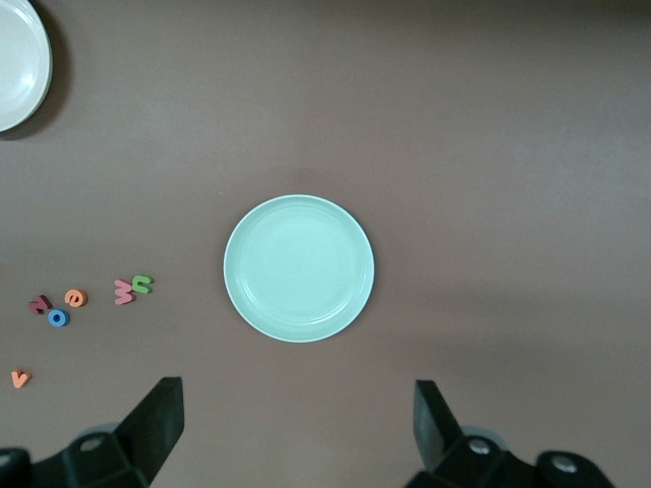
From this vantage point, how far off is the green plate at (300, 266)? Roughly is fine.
It's 54 cm away.
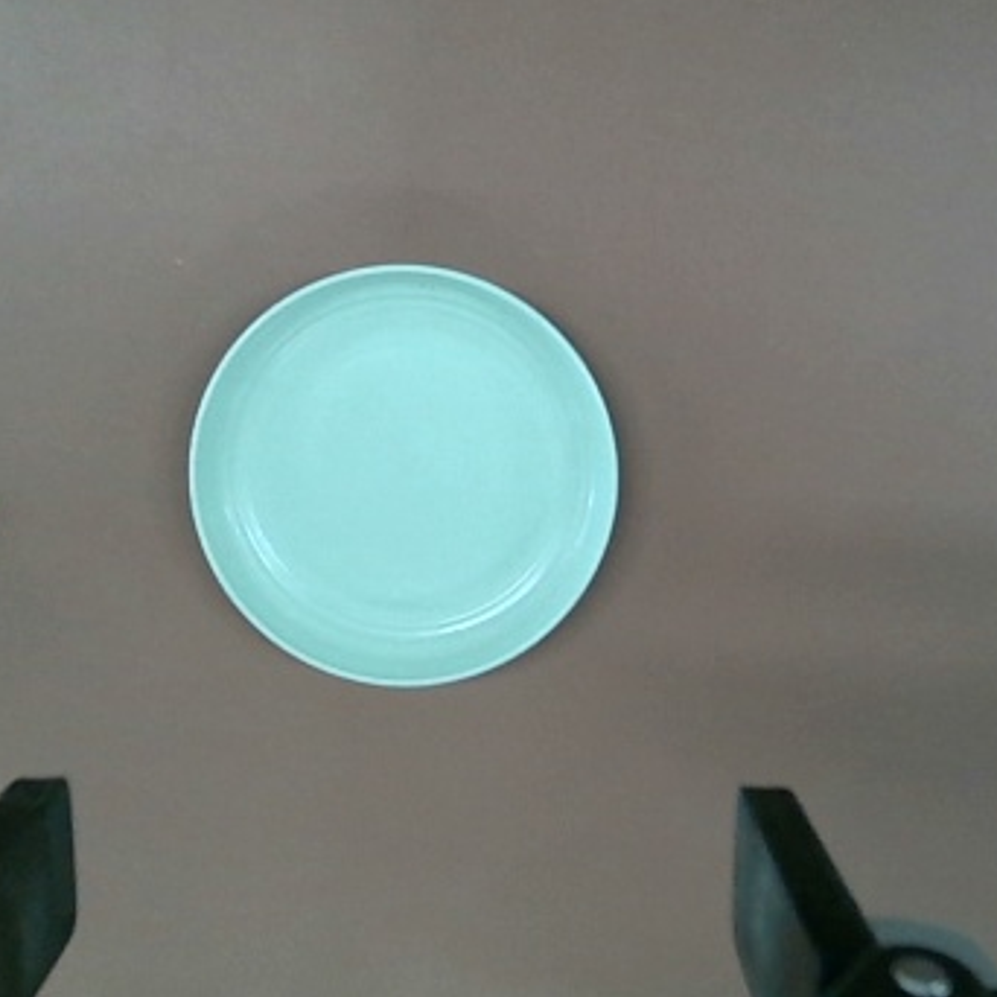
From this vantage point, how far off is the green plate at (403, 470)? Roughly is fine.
It's 54 cm away.
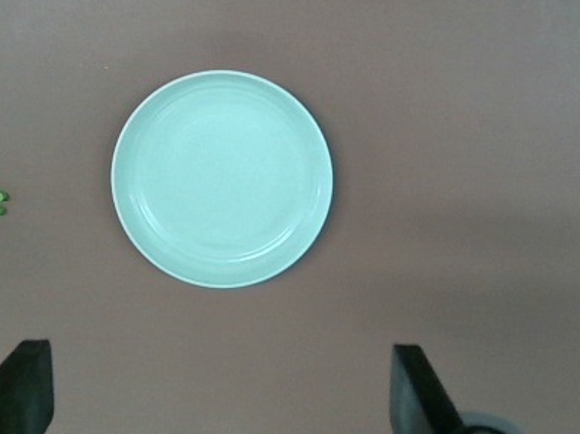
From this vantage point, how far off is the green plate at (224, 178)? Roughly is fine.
It's 54 cm away.
